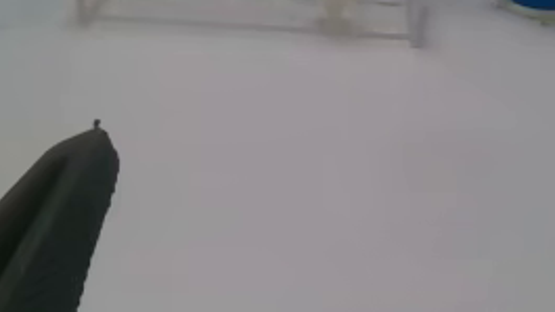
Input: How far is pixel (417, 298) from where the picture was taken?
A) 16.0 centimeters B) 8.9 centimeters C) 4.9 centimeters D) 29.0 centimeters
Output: D) 29.0 centimeters
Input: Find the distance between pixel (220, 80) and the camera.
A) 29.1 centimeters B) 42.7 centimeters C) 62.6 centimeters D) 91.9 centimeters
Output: B) 42.7 centimeters
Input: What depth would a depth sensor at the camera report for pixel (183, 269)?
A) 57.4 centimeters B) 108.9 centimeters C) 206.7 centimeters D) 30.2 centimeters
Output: D) 30.2 centimeters
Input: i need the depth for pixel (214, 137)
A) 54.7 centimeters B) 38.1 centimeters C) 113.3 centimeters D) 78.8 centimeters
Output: B) 38.1 centimeters
